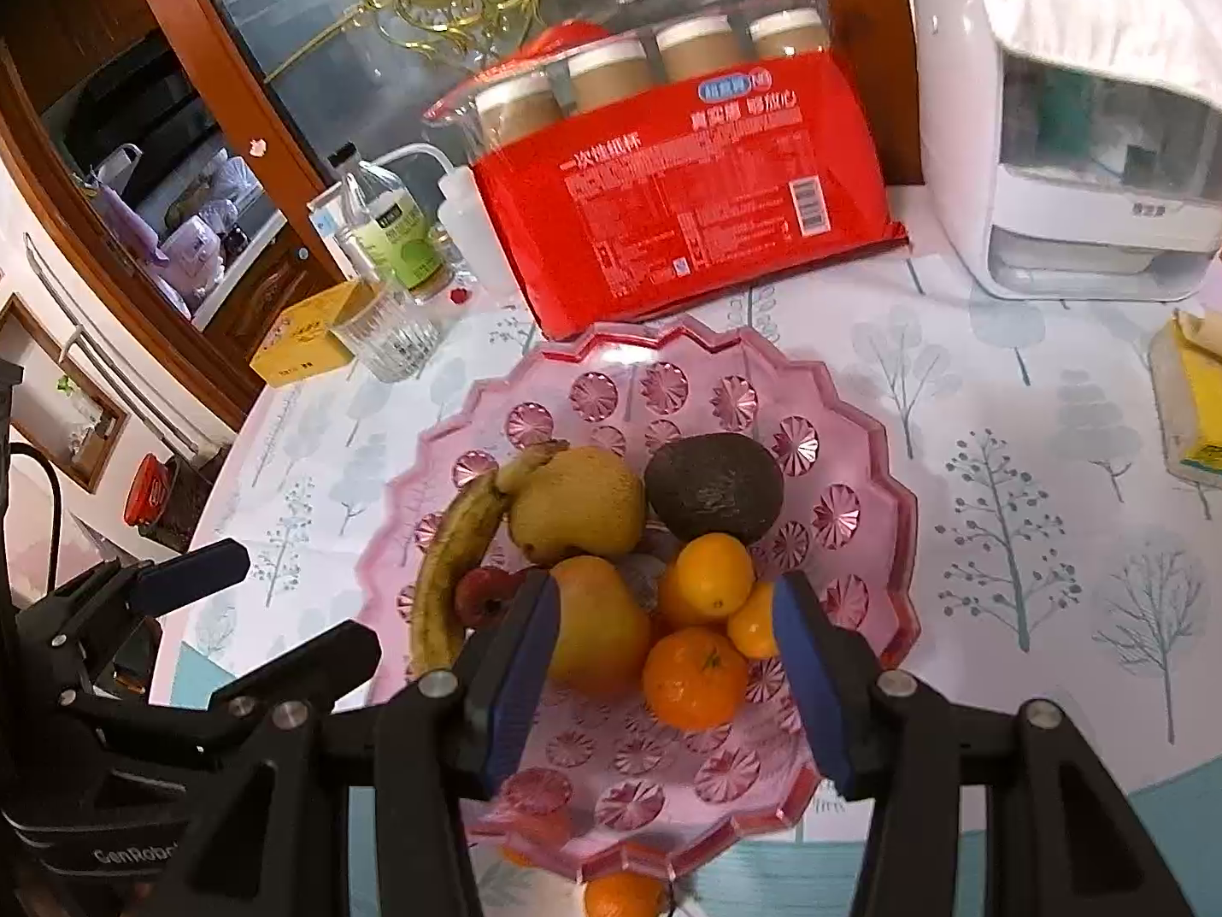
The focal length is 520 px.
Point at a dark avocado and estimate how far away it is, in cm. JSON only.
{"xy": [715, 487], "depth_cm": 22.6}
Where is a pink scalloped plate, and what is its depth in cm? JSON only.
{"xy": [664, 389], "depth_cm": 29.5}
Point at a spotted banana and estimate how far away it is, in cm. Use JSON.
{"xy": [446, 568], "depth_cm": 23.6}
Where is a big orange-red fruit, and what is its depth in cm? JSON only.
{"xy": [596, 624], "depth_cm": 20.4}
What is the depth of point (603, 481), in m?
0.245
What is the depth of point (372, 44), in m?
0.362
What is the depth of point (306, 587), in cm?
34.3
